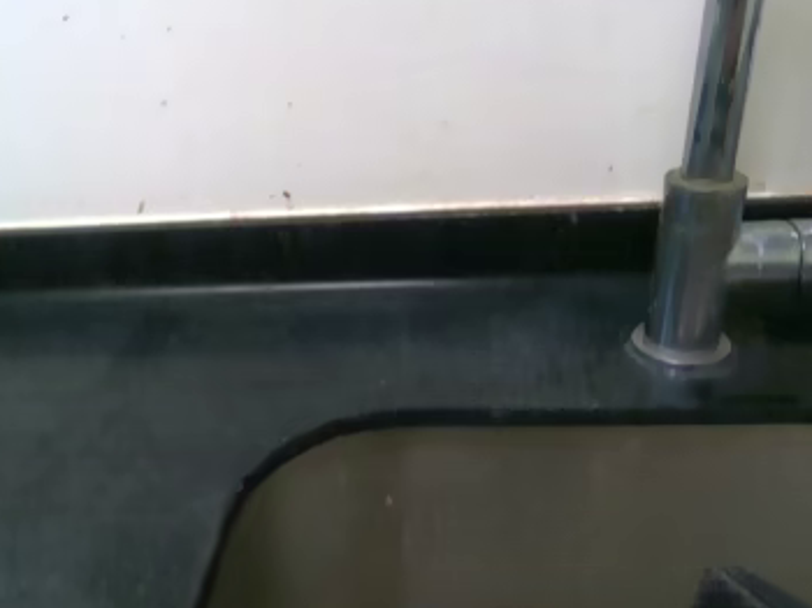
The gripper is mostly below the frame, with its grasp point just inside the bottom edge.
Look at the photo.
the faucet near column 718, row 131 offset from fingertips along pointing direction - 11.4 in
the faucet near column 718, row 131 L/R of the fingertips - right
